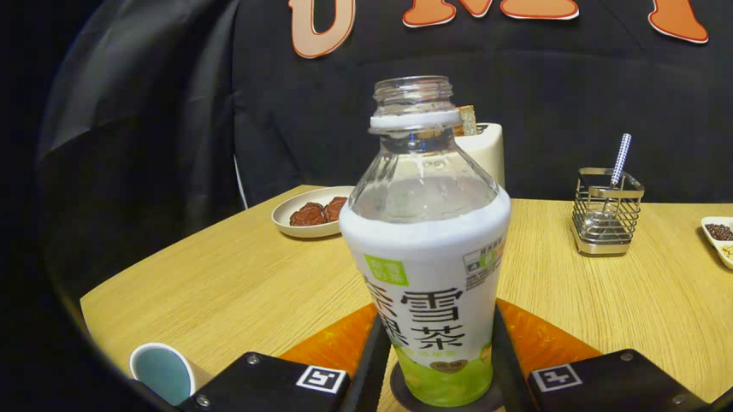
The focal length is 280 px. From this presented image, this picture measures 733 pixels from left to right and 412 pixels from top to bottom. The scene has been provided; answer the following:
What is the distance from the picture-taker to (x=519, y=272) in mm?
251

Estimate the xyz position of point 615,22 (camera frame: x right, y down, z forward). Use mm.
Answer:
(374, -349, 215)

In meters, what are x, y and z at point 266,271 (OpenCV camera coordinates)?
(-0.138, 0.099, 0.351)

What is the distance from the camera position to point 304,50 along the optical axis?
0.650 m

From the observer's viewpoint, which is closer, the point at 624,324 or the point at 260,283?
the point at 624,324

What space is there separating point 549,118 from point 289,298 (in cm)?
48.5

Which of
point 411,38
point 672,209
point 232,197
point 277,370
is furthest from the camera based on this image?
point 232,197

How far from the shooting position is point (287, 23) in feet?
2.184

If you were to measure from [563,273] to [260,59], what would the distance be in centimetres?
102.7

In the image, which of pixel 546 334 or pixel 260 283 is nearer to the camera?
pixel 546 334

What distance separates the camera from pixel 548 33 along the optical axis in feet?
0.993

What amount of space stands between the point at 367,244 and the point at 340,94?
0.633 meters

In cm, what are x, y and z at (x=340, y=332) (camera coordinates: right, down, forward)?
(-1.5, 6.5, 11.7)

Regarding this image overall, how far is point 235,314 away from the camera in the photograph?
0.277 m

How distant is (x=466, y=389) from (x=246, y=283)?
298 mm

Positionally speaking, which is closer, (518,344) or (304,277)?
(518,344)

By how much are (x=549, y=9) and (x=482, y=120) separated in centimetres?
27.5

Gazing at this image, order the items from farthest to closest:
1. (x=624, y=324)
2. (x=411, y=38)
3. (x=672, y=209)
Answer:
(x=411, y=38), (x=672, y=209), (x=624, y=324)

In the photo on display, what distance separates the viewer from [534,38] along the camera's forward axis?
32.2cm

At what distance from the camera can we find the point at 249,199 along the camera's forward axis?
1.064 meters

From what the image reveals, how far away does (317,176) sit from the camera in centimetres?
78.6

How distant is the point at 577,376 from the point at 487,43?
1.720 feet

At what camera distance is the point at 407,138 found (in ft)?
0.265
